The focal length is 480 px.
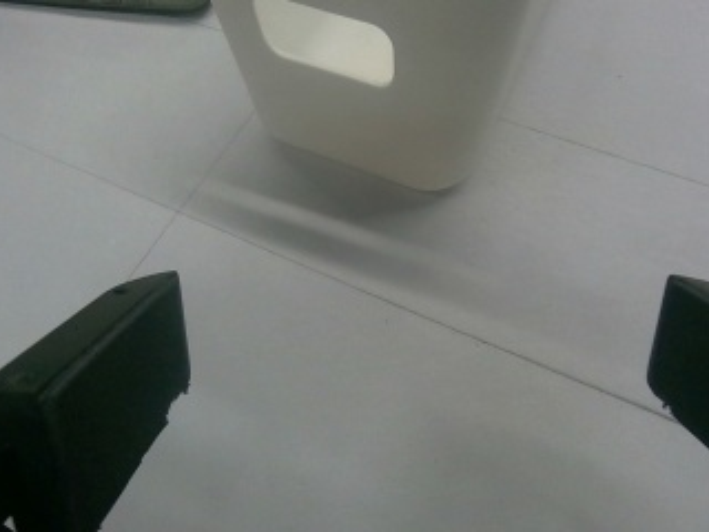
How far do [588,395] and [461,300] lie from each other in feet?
0.16

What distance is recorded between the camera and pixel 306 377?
158 millimetres

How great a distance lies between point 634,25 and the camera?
21.9 centimetres

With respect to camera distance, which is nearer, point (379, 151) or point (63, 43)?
point (379, 151)

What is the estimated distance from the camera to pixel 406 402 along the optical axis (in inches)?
6.00

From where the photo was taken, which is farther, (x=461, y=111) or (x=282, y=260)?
(x=282, y=260)

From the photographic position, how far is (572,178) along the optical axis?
184mm

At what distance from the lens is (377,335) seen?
0.16 meters

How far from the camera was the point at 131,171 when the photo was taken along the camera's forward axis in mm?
199

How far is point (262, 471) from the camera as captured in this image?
5.77 inches

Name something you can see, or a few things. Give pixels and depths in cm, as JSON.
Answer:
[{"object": "white bin", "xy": [379, 89], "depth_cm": 13.6}]

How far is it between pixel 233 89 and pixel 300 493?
16.7 cm

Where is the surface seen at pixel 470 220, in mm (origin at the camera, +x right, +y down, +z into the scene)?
(44, -17, 179)

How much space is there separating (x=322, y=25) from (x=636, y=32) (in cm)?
14.5

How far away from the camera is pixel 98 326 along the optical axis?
71 mm

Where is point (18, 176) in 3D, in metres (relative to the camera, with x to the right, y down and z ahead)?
(-0.138, -0.037, 0.201)

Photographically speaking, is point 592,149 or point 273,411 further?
point 592,149

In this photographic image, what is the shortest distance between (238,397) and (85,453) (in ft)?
0.31
